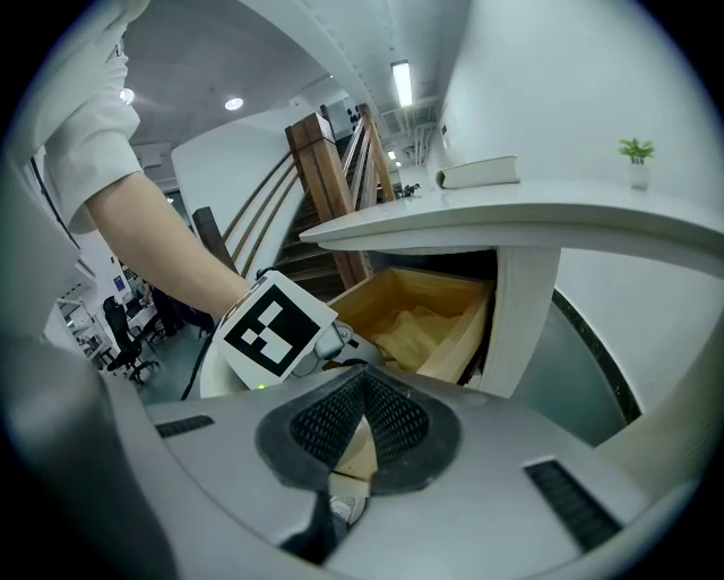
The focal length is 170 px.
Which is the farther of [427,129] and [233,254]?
[427,129]

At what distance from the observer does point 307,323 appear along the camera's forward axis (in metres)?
0.126

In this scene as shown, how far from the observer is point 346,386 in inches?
3.38

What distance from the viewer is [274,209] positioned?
2159mm

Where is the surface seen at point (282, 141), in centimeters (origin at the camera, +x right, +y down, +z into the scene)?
(-150.2, -260.9, 241.5)

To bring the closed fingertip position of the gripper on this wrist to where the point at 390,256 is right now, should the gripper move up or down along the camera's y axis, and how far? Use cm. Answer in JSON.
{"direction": "up", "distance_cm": 11.2}

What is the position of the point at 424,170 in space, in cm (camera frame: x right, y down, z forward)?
(173.9, -324.6, 424.7)

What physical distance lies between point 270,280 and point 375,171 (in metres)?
2.779

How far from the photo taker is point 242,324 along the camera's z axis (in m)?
0.098

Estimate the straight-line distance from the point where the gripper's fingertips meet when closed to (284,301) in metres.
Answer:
0.064

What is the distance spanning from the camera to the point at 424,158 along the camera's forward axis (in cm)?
412.3

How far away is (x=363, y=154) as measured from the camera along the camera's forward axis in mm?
1572

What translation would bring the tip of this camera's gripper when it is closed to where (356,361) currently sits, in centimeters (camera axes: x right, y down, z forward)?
(-0.1, 3.3, 7.1)

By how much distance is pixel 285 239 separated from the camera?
7.465 ft

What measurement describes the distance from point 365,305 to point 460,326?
201 millimetres

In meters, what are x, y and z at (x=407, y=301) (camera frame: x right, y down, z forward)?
(0.092, 0.039, 0.355)

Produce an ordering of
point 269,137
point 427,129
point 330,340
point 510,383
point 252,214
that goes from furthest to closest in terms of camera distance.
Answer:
point 427,129, point 269,137, point 252,214, point 510,383, point 330,340

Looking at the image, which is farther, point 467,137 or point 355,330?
point 467,137

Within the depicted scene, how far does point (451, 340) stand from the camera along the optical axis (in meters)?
0.157

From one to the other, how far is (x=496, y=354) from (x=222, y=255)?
1899mm

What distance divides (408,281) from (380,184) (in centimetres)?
281.1

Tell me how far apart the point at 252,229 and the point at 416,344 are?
223.1cm

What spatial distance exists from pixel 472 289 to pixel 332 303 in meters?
0.235

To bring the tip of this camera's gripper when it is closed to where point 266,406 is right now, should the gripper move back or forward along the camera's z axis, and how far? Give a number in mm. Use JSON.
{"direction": "back", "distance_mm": 53}

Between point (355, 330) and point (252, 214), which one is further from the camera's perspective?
point (252, 214)

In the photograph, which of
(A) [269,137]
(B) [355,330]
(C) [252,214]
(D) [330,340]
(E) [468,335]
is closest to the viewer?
(D) [330,340]

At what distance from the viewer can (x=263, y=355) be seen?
0.346 feet
